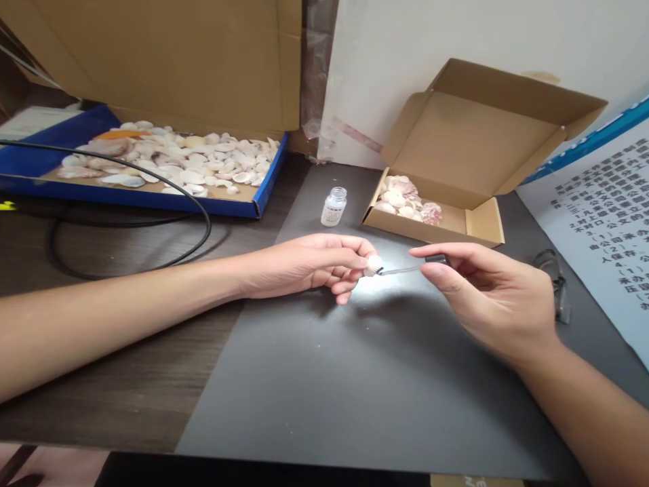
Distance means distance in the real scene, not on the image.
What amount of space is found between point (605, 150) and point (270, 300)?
515 millimetres

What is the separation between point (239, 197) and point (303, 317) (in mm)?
209

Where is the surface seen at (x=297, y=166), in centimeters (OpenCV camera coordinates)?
(-4.2, -16.4, 34.6)

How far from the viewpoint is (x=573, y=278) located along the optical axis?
27.9 cm

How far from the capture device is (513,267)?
5.01 inches

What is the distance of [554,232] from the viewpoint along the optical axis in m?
0.315

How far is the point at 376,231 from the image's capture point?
0.941 ft

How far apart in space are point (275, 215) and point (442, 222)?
9.50 inches

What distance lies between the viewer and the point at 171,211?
9.89 inches

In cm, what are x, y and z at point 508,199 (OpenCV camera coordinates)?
(35.8, -11.4, 38.6)

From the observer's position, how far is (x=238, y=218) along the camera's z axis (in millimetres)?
268

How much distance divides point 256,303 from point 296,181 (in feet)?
0.762

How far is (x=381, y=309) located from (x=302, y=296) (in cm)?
8.3

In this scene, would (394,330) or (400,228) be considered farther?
(400,228)

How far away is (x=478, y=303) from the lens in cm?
12.9

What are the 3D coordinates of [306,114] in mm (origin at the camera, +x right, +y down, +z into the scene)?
(-24, -233, 290)

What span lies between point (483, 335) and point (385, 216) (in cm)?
17.8

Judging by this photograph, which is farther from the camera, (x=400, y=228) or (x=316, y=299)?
(x=400, y=228)

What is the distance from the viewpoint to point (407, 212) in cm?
27.8

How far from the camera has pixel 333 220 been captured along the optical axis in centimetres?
26.1
